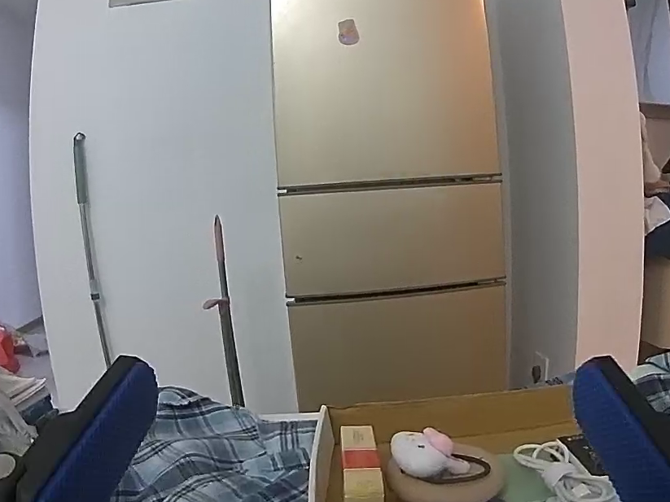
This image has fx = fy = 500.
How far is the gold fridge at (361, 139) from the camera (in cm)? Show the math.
Real span ≈ 51.7 cm
Endpoints: (276, 143), (496, 133)
Span in the image = √((496 − 276)² + (143 − 133)²) = 220 px
Depth = focal length × real span / span in the image = 500 × 51.7 / 220 = 117.5 cm
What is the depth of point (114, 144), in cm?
153.2
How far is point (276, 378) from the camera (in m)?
1.637
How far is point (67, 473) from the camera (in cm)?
6.7
